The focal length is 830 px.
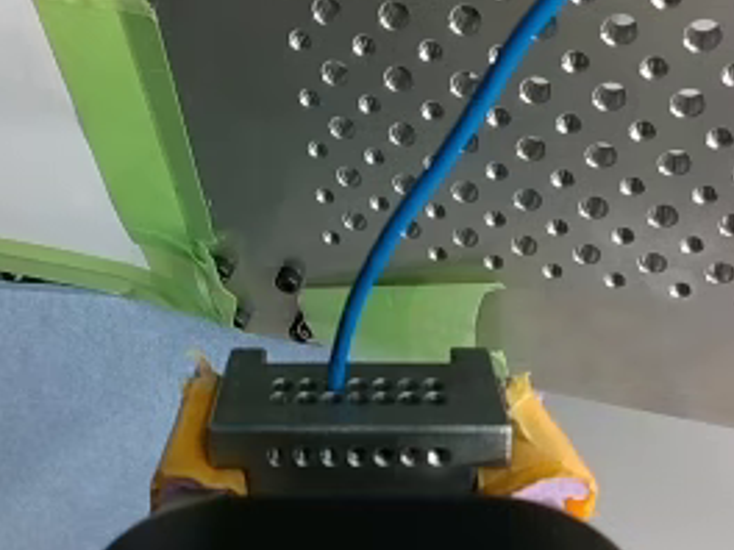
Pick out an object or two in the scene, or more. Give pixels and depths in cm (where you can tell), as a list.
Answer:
- blue cable [446, 154]
- grey holed end block [362, 398]: 11.7 cm
- perforated table [724, 143]: 23.9 cm

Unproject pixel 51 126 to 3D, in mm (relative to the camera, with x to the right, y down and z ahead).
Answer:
(-120, -57, 317)

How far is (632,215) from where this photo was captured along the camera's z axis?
0.865 feet

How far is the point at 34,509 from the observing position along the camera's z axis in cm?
50.1

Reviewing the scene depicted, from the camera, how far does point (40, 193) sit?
1.153 ft

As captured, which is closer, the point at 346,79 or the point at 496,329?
the point at 346,79

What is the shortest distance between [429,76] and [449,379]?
5.80 inches

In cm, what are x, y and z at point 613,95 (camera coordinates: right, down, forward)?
(6.9, -5.0, 23.9)

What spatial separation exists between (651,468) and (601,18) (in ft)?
0.73

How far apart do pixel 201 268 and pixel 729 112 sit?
206mm

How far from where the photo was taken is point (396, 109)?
10.27 inches

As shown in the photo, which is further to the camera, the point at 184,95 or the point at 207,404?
the point at 184,95

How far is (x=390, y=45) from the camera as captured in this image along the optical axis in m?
0.25

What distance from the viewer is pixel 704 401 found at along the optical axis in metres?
0.31

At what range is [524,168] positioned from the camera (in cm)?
26.4

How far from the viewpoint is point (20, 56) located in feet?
0.97

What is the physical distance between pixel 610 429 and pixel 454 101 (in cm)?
17.9

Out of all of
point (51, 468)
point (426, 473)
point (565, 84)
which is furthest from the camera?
point (51, 468)
